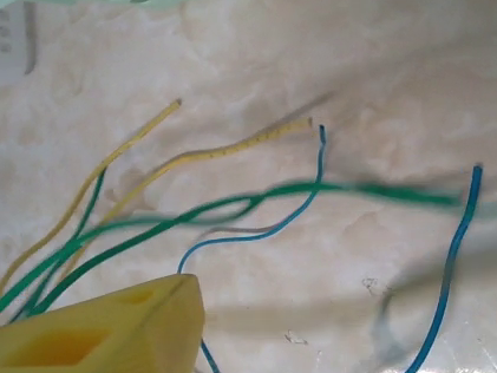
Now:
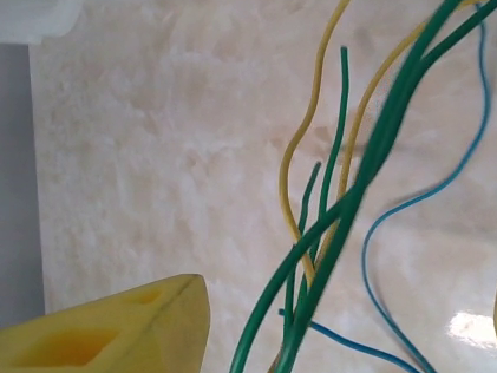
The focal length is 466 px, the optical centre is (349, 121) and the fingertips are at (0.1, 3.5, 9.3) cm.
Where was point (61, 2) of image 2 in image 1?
out of view
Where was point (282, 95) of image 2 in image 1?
[76, 168]
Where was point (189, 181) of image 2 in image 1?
[6, 268]
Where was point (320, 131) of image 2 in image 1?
[108, 193]
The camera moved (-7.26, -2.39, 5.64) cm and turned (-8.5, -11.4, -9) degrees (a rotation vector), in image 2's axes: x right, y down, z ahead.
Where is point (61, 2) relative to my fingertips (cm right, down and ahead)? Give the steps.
In image 1: out of view, so can't triangulate
Depth by eye ≈ 18.9 cm
Right of the camera = (x - centre x) × depth / focal length = (61 - 349) × 18.9 / 466 = -11.7 cm
Down from the camera = (y - centre y) × depth / focal length = (2 - 121) × 18.9 / 466 = -4.8 cm
Offset = (right, down, depth) - fingertips = (-11.7, -4.8, 18.9) - (0.1, 3.5, 9.3) = (-11.8, -8.3, 9.6) cm
Between the fingers? no
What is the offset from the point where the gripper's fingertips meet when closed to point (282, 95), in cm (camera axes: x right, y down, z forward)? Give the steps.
In image 1: (76, 168)
Lens distortion: small
Without the rotation = (76, 168) rotated by (8.5, 11.4, 9) degrees = (190, 65)
Shift in x = 190 - 282 = -92 px
Pixels from centre = 190 - 349 = -159 px
Depth = (focal length × move right - pixels from centre × move ahead) / shift = (466 × (-7.26) - (-159) × 5.64) / (-92) = (-3383.16 - (-896.76)) / (-92) = -2486.4 / (-92) = 27.0 cm
Right of the camera = (x - centre x) × depth / focal length = (282 - 349) × 27.0 / 466 = -3.9 cm
Down from the camera = (y - centre y) × depth / focal length = (95 - 121) × 27.0 / 466 = -1.5 cm
Offset = (right, down, depth) - fingertips = (-3.9, -1.5, 27.0) - (0.1, 3.5, 9.3) = (-4.0, -5.0, 17.7) cm
Between the fingers? no
